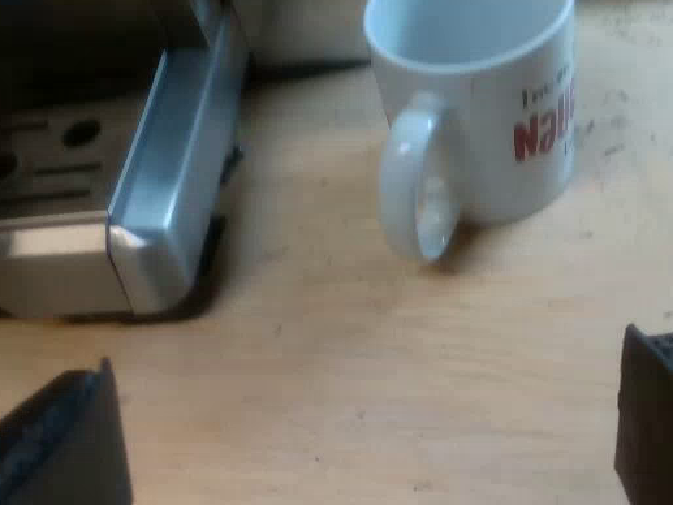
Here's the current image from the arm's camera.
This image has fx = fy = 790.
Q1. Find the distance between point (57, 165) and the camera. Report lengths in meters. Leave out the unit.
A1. 0.362

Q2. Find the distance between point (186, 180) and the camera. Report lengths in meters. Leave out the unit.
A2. 0.349

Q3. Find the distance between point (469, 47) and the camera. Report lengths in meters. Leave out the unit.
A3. 0.360

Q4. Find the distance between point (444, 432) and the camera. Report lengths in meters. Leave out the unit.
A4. 0.301

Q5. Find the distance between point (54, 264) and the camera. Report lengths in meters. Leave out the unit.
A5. 0.341

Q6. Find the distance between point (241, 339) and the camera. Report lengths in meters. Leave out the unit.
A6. 0.351

